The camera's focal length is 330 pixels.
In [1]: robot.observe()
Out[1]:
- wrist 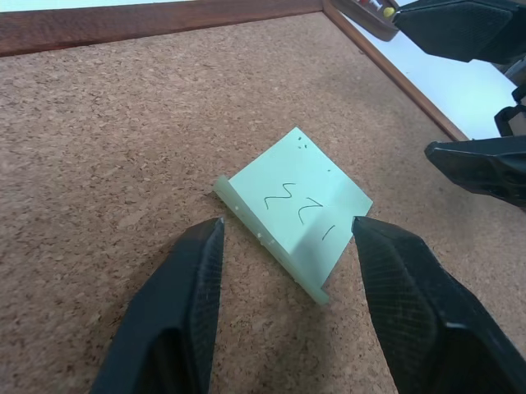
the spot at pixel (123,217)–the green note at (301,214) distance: 6 cm.
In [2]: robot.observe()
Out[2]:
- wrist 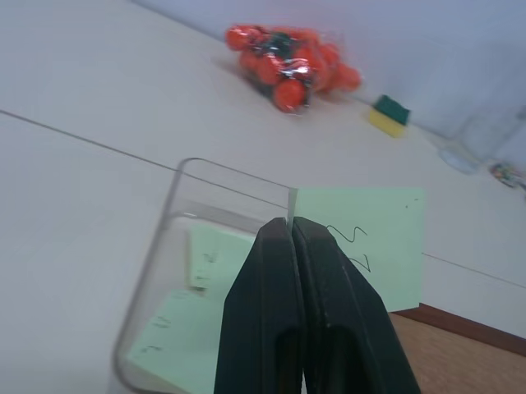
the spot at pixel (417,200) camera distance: 14 cm.
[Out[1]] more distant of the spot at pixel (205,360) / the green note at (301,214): The green note at (301,214).
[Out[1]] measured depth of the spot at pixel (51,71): 11 cm.
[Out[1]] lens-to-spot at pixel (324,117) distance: 17 cm.
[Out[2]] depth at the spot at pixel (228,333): 6 cm.
